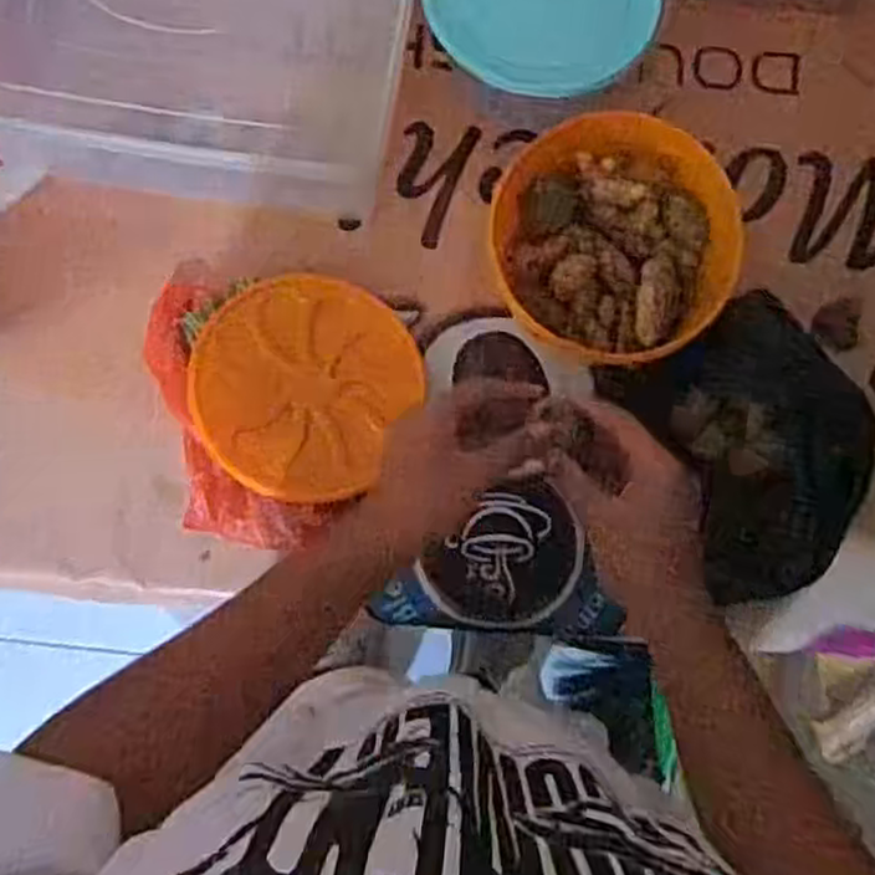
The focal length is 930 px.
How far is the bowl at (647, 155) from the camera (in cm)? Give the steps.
Edges: (488, 238), (744, 238)
Actual span ≈ 21.1 cm
Span in the image = 744 − 488 = 256 px
Distance = focal length × actual span ÷ span in the image = 930 × 21.1 ÷ 256 = 76.7 cm
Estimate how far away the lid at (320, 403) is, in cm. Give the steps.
Edges: (186, 388), (424, 388)
Actual span ≈ 20.0 cm
Span in the image = 424 − 186 = 238 px
Distance = focal length × actual span ÷ span in the image = 930 × 20.0 ÷ 238 = 78.2 cm
